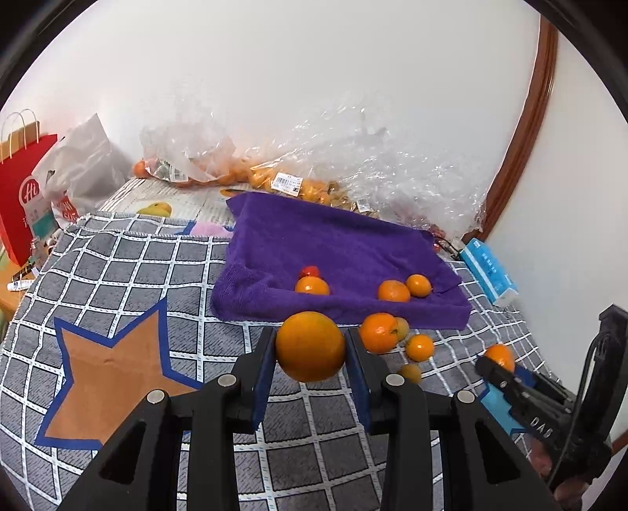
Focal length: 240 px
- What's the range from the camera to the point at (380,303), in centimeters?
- 24.6 centimeters.
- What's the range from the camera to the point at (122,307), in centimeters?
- 17.6 centimeters.
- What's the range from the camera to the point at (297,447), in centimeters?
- 14.2 centimeters.
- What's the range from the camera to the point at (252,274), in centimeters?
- 20.7 centimeters.
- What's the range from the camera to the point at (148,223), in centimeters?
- 26.9 centimeters.
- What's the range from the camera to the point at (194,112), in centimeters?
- 26.2 centimeters.
